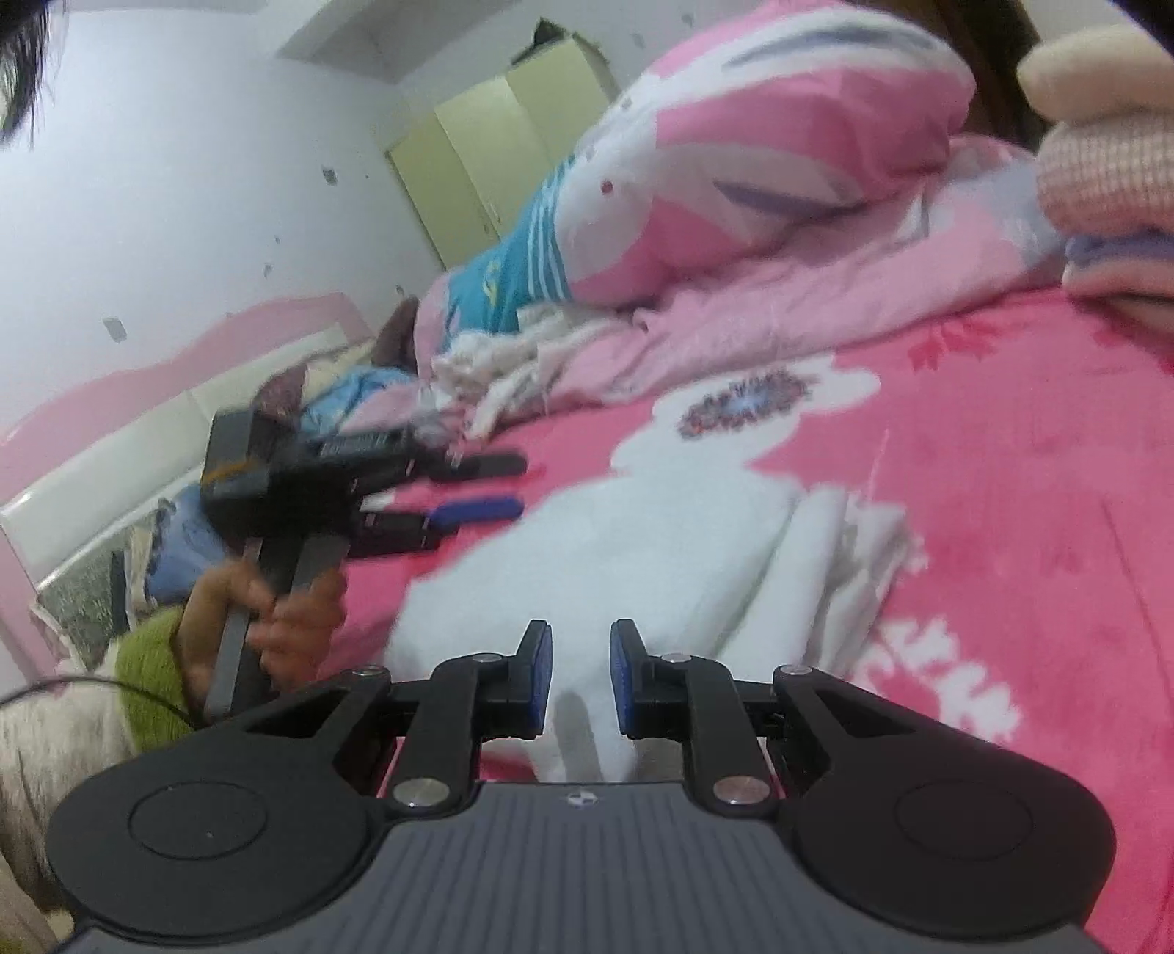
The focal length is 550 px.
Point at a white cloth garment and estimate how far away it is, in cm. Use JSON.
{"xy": [499, 372], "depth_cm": 80.5}
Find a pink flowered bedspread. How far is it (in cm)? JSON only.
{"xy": [1021, 425], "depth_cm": 22.8}
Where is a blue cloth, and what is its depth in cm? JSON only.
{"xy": [360, 382], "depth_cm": 129.7}
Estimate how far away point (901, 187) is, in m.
0.510
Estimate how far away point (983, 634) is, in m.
0.141
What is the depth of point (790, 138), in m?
0.488
